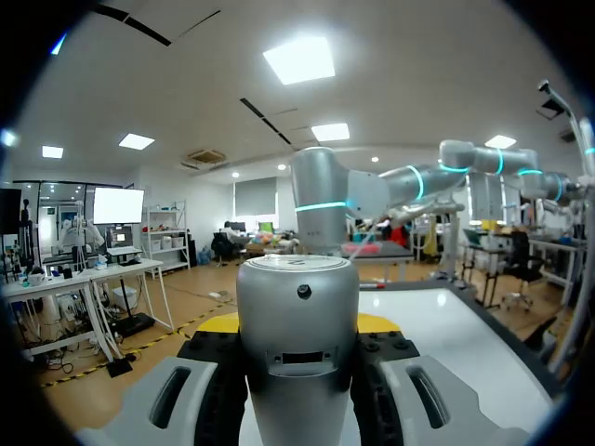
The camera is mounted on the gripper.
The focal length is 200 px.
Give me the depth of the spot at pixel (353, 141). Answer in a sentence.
The spot at pixel (353, 141) lies at roughly 3.59 meters from the camera.
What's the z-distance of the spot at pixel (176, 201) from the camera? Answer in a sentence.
The camera is separated from the spot at pixel (176, 201) by 4.35 meters.
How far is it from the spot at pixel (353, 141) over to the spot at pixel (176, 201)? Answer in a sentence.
The estimated distance from the spot at pixel (176, 201) to the spot at pixel (353, 141) is 4.50 meters.
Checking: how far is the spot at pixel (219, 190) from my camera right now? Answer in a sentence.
From the lens, the spot at pixel (219, 190) is about 5.72 meters away.
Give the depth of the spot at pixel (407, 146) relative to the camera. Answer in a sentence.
The camera is separated from the spot at pixel (407, 146) by 3.45 meters.
